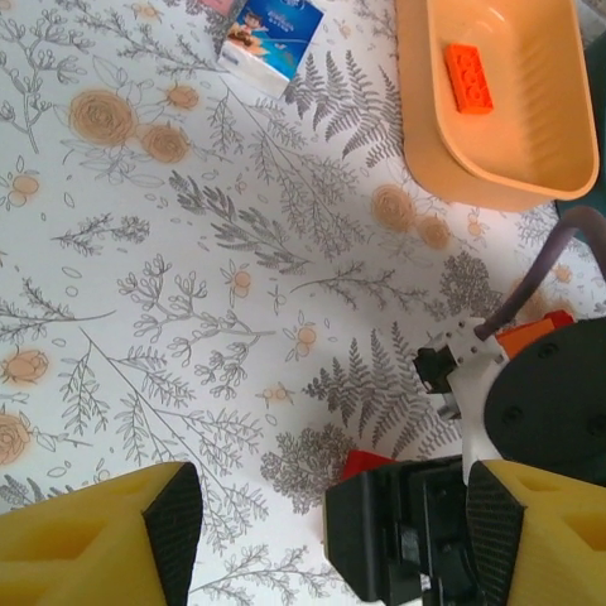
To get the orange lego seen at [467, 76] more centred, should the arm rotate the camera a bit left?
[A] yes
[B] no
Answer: B
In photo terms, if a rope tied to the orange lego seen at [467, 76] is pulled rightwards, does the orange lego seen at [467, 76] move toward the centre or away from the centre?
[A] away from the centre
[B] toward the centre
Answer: A
